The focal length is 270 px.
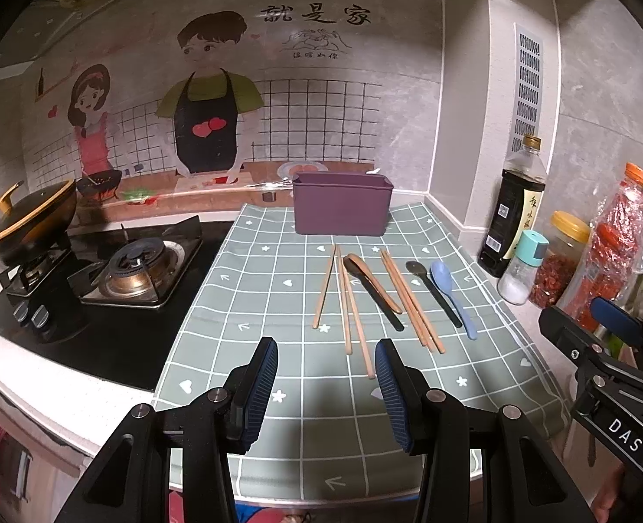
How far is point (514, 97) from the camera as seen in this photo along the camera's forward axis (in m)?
0.318

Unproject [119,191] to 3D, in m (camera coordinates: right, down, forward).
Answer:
(-0.573, -0.207, 0.579)

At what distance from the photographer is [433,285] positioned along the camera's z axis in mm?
393

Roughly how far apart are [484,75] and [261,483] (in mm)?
631

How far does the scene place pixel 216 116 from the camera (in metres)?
0.512

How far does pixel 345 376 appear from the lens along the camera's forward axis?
10.22 inches

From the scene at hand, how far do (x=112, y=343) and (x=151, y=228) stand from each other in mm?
369

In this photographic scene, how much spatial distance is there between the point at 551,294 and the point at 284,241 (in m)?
0.501

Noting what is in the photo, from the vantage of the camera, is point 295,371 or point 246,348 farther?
point 246,348

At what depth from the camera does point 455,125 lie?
1.506 feet

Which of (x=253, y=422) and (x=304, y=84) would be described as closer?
(x=253, y=422)

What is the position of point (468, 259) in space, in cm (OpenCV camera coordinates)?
(26.3, -0.6, 42.9)

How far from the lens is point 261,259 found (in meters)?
0.445

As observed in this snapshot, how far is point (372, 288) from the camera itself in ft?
1.262

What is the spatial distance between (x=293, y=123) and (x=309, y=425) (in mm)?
563

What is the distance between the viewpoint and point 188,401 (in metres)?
0.215

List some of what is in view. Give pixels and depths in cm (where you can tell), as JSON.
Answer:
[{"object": "black pot", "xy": [29, 224]}, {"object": "black spoon", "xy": [432, 291], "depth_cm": 38.1}, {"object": "gas stove", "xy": [138, 271], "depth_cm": 35.0}, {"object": "purple holder", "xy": [341, 204], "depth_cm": 49.0}, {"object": "wooden spoon", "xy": [374, 282], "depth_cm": 38.8}, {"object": "green checked mat", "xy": [272, 293], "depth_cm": 37.4}]
